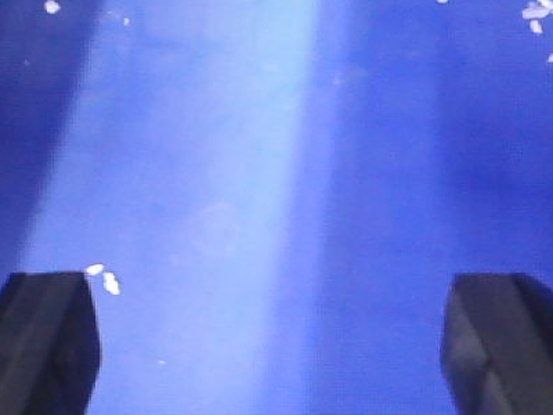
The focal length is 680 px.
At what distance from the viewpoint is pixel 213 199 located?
31.7cm

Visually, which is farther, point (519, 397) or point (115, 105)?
point (115, 105)

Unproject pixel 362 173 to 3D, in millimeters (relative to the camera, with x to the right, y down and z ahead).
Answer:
(40, -16, 318)

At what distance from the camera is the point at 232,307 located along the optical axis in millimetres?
301

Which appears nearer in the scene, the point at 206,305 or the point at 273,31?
the point at 206,305

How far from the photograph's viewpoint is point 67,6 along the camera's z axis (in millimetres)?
362

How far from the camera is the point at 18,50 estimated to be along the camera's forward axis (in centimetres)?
35.3

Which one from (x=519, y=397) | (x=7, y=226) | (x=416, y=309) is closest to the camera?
(x=519, y=397)

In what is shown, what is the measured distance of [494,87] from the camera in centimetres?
33.0

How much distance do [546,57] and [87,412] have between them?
10.42 inches

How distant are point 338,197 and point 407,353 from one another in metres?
0.073

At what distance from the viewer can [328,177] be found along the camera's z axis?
1.045 feet

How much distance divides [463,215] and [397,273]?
0.040 meters

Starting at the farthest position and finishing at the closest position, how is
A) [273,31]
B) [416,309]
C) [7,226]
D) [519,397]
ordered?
[273,31] > [7,226] > [416,309] > [519,397]

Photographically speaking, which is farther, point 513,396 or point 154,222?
point 154,222

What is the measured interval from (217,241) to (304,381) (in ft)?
0.230

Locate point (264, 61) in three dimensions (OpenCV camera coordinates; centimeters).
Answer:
(-0.6, -7.4, 34.2)

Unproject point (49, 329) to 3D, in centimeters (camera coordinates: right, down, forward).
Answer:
(-3.2, 1.7, 9.7)

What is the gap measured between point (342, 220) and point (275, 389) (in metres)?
0.077

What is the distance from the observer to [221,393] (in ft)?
0.950

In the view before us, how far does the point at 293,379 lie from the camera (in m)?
0.290

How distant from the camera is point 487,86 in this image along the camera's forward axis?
1.083 ft

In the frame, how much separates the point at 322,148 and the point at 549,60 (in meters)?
0.119
